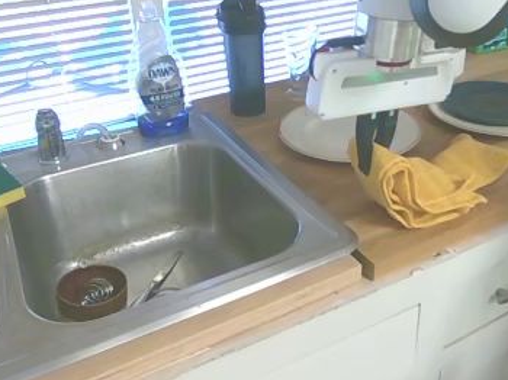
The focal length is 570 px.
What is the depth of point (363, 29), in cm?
68.0
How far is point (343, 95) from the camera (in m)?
0.70
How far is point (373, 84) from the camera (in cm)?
71.0
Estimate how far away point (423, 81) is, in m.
0.74
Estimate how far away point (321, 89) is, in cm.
68.3
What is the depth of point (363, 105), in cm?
71.7
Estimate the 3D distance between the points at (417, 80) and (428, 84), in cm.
2.1
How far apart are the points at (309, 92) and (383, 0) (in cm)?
14.0
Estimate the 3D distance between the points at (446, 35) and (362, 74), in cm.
15.7
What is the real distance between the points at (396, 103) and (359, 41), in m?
0.10
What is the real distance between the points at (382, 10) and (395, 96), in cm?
12.4
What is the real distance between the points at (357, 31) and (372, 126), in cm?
13.2
